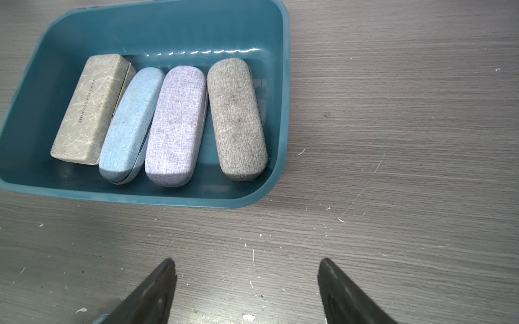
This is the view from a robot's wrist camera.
[request] Is the fingertip distance to the dark teal storage box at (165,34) shorter than 560 mm?
[reply] yes
[request] Is the fingertip distance to the light blue case at (123,151) shorter than 88 mm?
[reply] no
[request] Is the fingertip distance to the beige case at (109,72) shorter than 700 mm?
[reply] yes
